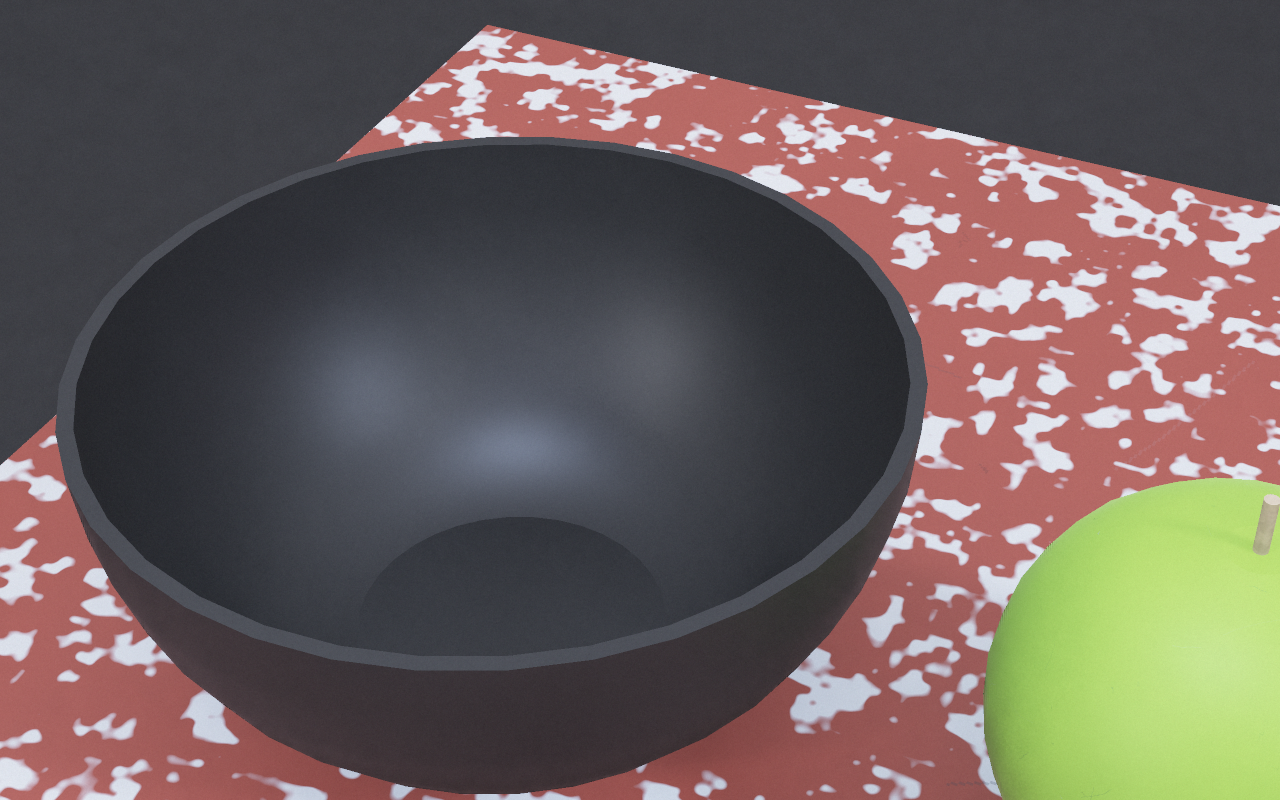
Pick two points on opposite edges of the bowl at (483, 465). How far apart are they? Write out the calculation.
True size ≈ 14.1 cm
Opposite edges: (62, 465), (913, 465)
Size in pixels = 913 − 62 = 851 px
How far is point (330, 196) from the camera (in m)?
0.424
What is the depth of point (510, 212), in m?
0.437
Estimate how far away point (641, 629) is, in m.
0.409
